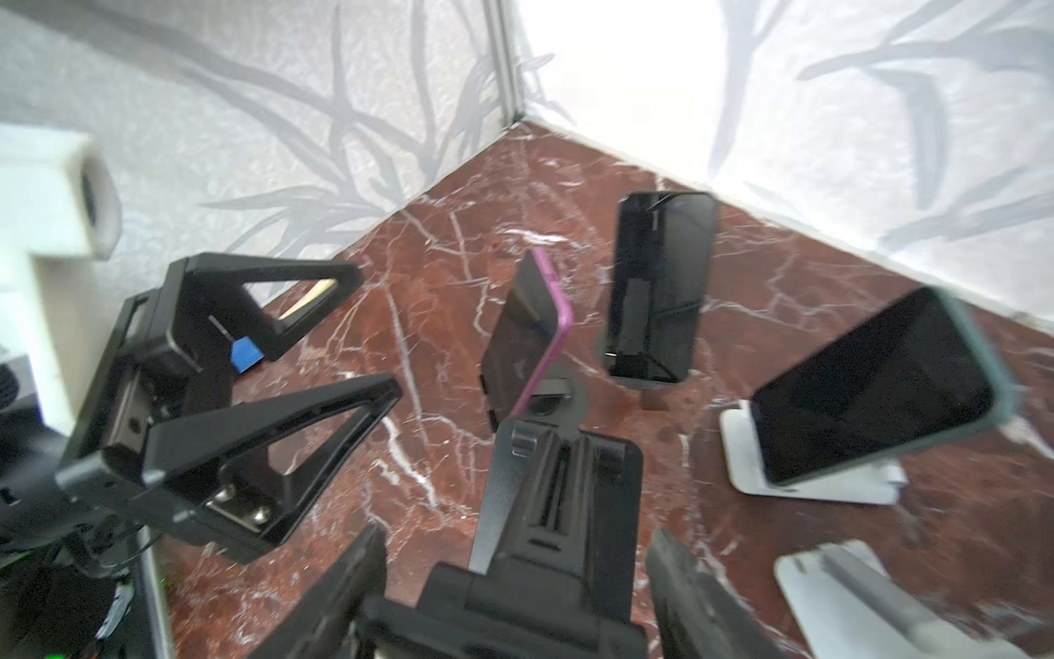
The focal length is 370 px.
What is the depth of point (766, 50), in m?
0.383
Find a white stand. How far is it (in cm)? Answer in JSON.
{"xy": [869, 484], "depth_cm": 27.8}
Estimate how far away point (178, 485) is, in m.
0.119
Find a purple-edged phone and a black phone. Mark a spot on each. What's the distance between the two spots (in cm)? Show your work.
Purple-edged phone: pixel (532, 328), depth ≈ 25.9 cm
Black phone: pixel (667, 223), depth ≈ 27.9 cm
Gap in the image plane ≈ 12.7 cm
Depth gap = 27.9 - 25.9 = 2.0 cm
Straight-line distance = sqrt(gap in the image plane^2 + depth gap^2) = sqrt(12.7^2 + 2.0^2) = 12.9 cm
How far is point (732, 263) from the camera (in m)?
0.419
